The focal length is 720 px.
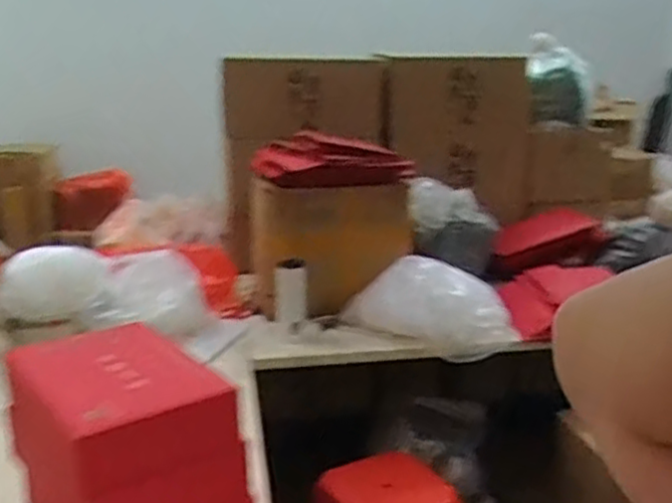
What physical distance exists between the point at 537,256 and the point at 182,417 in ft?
5.589

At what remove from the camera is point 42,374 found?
1066 mm

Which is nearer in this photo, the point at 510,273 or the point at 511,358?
the point at 511,358

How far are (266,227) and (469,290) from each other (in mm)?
605

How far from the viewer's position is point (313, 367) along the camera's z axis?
1880 mm

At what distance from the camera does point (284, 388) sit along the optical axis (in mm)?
1889

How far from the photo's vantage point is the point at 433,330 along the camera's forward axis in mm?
1818

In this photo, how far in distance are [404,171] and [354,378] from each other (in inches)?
22.94

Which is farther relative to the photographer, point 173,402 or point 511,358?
point 511,358

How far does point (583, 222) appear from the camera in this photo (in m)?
2.418

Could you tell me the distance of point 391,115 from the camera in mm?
2254

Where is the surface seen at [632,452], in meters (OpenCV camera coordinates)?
(0.096, 0.065, 0.232)

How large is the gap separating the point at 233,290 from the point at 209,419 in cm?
119.7

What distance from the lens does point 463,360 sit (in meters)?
1.916

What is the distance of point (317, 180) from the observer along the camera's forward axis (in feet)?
6.226

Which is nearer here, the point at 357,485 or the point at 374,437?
the point at 357,485

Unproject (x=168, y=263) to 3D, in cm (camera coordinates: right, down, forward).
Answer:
(-42.6, 3.2, 183.7)

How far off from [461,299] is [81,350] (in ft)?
3.276

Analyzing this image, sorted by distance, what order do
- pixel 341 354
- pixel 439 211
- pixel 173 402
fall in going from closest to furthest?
pixel 173 402 → pixel 341 354 → pixel 439 211

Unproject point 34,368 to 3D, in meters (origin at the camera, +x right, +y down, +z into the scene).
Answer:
(-0.451, 0.175, 1.083)

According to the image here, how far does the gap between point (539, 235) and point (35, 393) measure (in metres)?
1.762

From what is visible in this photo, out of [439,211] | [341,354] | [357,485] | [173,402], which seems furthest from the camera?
[439,211]

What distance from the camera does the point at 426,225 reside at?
7.216 ft
